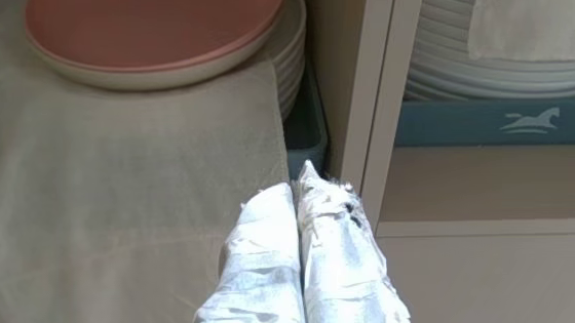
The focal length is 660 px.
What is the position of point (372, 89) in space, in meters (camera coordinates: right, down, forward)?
(0.049, -0.041, 0.396)

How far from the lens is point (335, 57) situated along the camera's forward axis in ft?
1.44

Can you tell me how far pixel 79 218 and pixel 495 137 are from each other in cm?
32.0

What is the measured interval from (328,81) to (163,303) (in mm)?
195

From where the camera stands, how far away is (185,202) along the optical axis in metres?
0.44

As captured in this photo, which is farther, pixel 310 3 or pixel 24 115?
pixel 310 3

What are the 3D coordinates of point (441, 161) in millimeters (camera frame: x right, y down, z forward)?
(115, 1, 509)

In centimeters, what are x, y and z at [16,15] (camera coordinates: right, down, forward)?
(-20.9, -11.1, 50.8)

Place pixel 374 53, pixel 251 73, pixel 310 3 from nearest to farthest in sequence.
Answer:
pixel 374 53
pixel 251 73
pixel 310 3

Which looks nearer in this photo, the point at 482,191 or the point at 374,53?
the point at 374,53

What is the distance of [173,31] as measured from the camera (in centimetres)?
48.9

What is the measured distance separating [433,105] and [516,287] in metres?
0.15

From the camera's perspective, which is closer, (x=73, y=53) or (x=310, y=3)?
(x=73, y=53)

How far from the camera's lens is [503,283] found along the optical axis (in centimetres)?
50.3

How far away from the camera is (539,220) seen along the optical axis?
1.540 ft

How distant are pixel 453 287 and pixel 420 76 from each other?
161mm

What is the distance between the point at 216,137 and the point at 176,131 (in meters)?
0.03

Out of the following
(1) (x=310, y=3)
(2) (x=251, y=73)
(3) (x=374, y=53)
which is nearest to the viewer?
(3) (x=374, y=53)

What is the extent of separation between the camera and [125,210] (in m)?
0.44

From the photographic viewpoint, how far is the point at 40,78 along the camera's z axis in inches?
17.64

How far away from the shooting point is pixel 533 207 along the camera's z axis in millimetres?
479

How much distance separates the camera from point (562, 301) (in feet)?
1.72

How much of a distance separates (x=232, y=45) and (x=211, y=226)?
12.0cm
